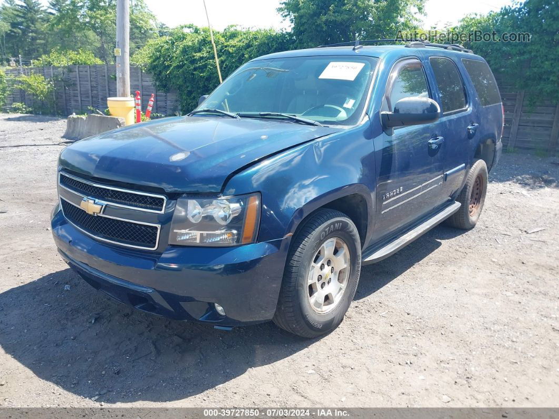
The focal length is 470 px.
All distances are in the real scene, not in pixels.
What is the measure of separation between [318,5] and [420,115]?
10774 mm

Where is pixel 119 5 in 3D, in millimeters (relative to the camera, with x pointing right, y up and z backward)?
(-3686, 4716, -10789)

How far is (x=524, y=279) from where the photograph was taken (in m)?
4.39

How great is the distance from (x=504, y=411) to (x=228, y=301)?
167 cm

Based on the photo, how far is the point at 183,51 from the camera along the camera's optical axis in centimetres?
1666

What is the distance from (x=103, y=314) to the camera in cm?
356

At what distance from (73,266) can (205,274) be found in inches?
46.0

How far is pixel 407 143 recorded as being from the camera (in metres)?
3.85

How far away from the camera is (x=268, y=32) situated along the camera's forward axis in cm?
1491

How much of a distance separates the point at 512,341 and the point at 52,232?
3377 millimetres

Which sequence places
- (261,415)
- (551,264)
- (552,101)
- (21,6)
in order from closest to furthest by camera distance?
(261,415) < (551,264) < (552,101) < (21,6)

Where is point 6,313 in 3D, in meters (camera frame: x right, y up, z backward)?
(-2.06, -0.79, -3.52)

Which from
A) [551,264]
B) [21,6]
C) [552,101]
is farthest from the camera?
[21,6]

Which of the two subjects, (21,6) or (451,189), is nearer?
(451,189)

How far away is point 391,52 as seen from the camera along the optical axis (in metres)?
4.03

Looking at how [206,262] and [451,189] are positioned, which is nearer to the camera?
[206,262]

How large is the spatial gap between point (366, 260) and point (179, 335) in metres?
1.50

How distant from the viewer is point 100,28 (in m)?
39.1

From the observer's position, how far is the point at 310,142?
3035 mm

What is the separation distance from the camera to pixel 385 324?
353 centimetres

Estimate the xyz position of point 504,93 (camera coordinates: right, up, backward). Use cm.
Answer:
(525, 272, -1090)

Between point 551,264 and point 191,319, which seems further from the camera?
point 551,264

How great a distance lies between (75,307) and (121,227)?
3.99ft
